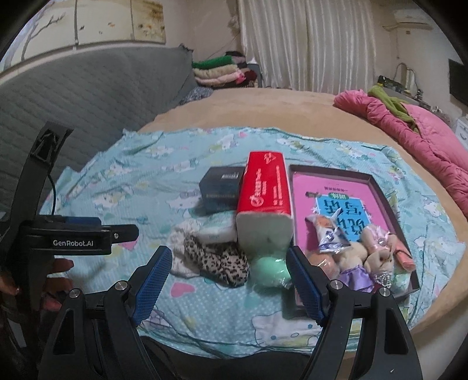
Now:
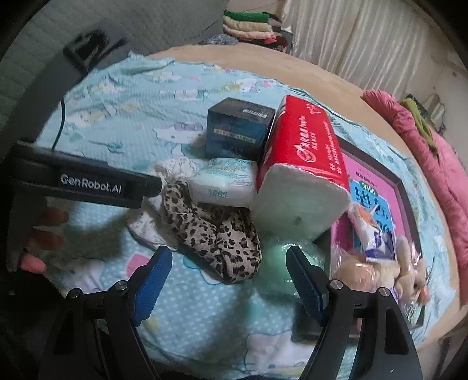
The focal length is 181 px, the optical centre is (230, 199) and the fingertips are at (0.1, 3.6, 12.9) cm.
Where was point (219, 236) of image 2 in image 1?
[222, 261]
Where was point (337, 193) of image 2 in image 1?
[281, 218]
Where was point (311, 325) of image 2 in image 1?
[295, 303]
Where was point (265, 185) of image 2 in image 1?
[238, 226]
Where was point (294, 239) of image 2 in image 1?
[270, 252]
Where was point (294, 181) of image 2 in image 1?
[253, 219]
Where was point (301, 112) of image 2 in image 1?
[258, 166]
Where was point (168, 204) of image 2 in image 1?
[188, 249]
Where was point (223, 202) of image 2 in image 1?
[219, 241]
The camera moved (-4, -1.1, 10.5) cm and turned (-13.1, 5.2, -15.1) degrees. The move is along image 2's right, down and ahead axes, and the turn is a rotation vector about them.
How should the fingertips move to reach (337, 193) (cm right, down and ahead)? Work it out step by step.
Same point in image 1: (281, 218)
Lens distortion: too large to triangulate
Depth by eye ≈ 12.1 cm
Right of the camera ≈ 8.2 cm
Down from the camera ≈ -0.5 cm
From the fingertips = (right, down, depth) - fingertips = (8.2, -0.5, 12.1) - (0.1, 3.6, 12.9) = (8.1, -4.1, -0.8) cm
Between the fingers? no
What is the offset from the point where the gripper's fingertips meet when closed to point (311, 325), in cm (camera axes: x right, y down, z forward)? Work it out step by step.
Same point in image 1: (295, 303)
Lens distortion: too large to triangulate
Depth by eye ≈ 11.5 cm
Right of the camera ≈ 6.9 cm
Down from the camera ≈ 10.7 cm
From the fingertips = (right, down, depth) - fingertips = (6.9, 10.7, 11.5) - (0.1, 3.6, 12.9) = (6.8, 7.1, -1.4) cm
Between the fingers? no
